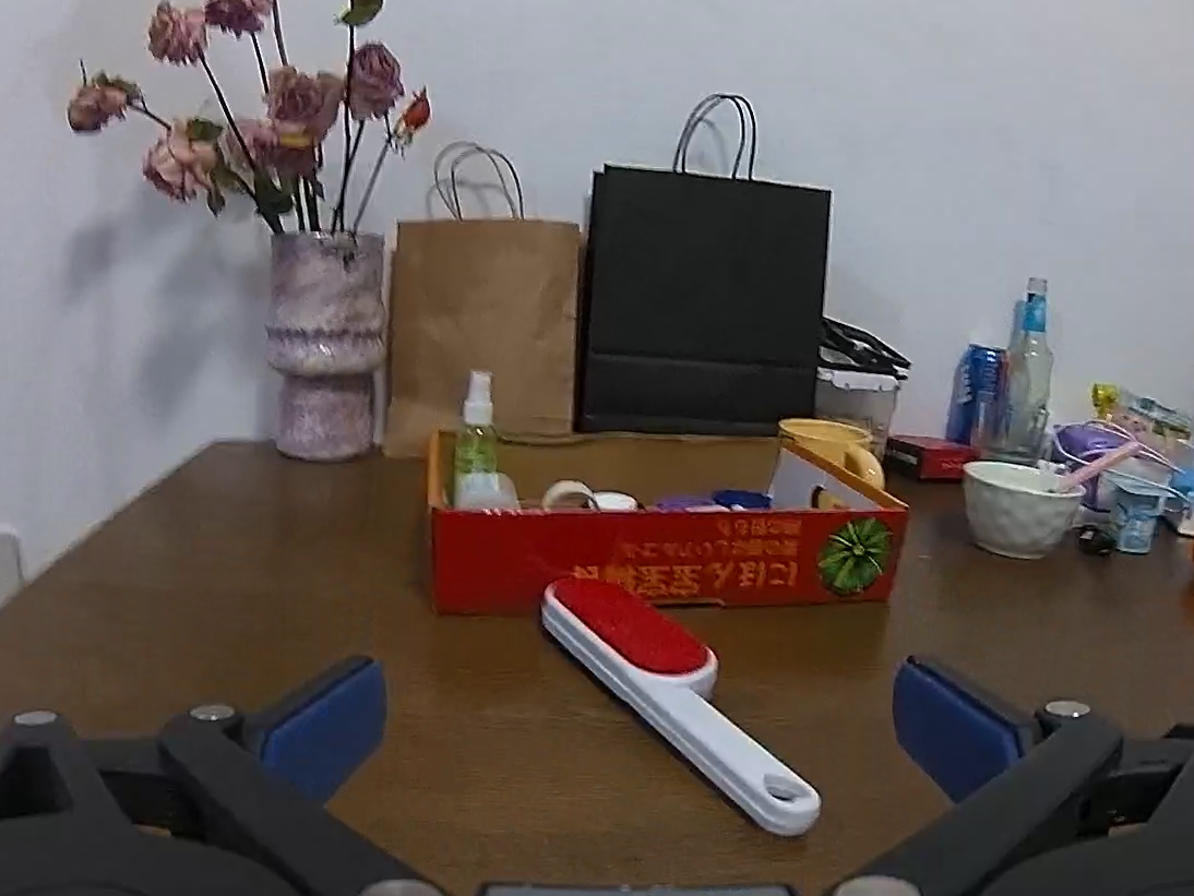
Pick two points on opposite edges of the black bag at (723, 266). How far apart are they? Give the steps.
Actual size ≈ 26.0 cm
Endpoints: (585, 258), (825, 273)
Size in pixels = √((825 − 585)² + (273 − 258)²) = 240 px
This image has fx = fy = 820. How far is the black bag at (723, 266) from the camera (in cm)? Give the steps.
Depth = focal length × actual size ÷ size in pixels = 820 × 26.0 ÷ 240 = 88.8 cm
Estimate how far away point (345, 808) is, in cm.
30.5
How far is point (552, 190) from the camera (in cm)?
90.5
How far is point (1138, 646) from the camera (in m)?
0.509
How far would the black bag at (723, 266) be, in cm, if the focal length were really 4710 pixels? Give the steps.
Depth = focal length × actual size ÷ size in pixels = 4710 × 26.0 ÷ 240 = 510.2 cm
